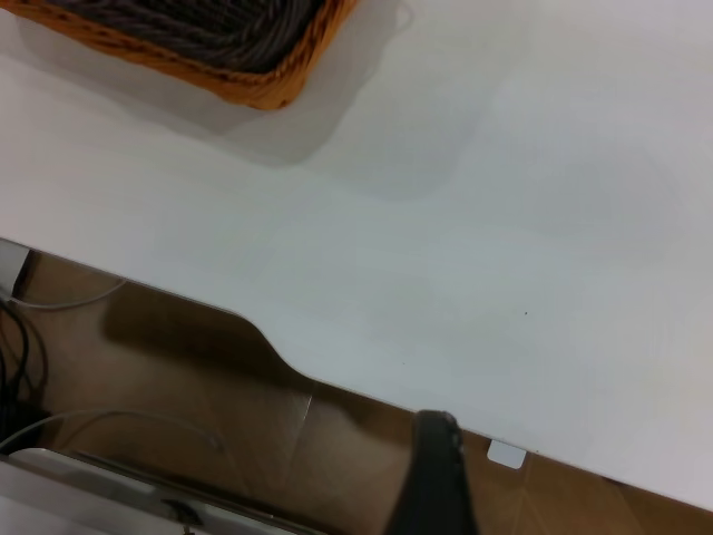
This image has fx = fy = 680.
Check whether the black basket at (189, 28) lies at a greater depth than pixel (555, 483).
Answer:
no
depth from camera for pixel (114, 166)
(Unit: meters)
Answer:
I'd estimate 0.492 m.
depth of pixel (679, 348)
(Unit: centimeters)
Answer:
Roughly 45.1 cm.
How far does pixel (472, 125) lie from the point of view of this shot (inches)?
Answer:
19.1 in.
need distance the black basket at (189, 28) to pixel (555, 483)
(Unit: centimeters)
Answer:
Around 114.3 cm.
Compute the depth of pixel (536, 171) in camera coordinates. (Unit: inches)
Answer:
Its depth is about 18.8 in.
